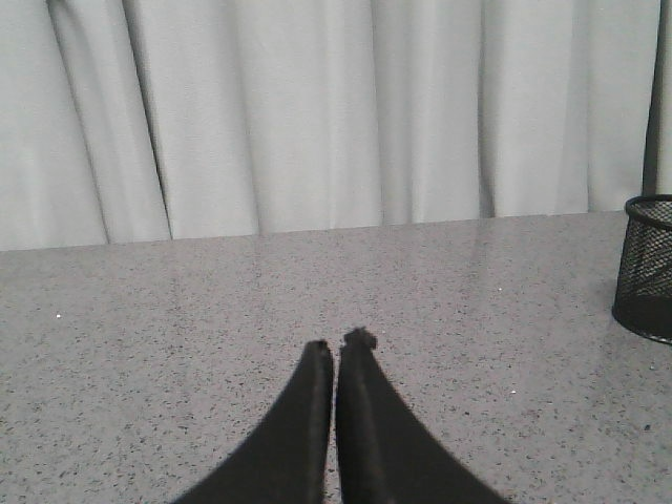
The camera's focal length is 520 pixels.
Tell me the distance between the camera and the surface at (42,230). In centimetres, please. Around 59.9 centimeters.
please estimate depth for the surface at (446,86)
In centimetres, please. Approximately 61.3 centimeters.
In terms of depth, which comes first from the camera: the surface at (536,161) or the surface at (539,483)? The surface at (539,483), it seems.
